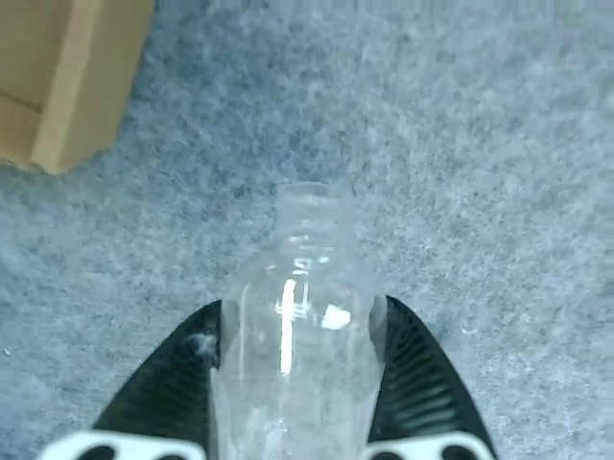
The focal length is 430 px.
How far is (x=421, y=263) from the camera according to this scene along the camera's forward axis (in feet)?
0.531

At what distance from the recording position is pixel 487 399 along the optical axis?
0.608 ft

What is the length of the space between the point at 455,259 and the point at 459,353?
0.139 ft

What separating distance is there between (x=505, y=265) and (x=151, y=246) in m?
0.131

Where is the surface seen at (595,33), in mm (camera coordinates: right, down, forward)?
(87, -62, 136)

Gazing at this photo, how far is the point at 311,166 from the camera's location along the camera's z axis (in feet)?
0.484

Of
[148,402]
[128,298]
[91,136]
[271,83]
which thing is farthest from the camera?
[128,298]

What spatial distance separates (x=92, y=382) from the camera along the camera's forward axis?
17.4 centimetres

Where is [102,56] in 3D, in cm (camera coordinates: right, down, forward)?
(-5.1, -4.1, 10.2)

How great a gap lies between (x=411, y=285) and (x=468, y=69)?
0.256 feet

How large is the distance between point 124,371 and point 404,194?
12.9cm

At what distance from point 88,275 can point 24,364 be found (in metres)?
0.050

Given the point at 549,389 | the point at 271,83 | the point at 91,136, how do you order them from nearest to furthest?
1. the point at 91,136
2. the point at 271,83
3. the point at 549,389

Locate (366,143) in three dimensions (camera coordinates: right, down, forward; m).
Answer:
(0.016, -0.029, 0.145)

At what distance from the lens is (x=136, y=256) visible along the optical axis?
15.6cm

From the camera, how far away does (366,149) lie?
146mm

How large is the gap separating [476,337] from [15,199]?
0.580 feet

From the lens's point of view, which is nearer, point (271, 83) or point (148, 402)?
point (148, 402)

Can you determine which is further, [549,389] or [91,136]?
[549,389]

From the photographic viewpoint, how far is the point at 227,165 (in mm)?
146

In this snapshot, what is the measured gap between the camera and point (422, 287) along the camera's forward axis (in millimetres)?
166

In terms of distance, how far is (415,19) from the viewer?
13.3 centimetres

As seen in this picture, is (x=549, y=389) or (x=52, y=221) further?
(x=549, y=389)
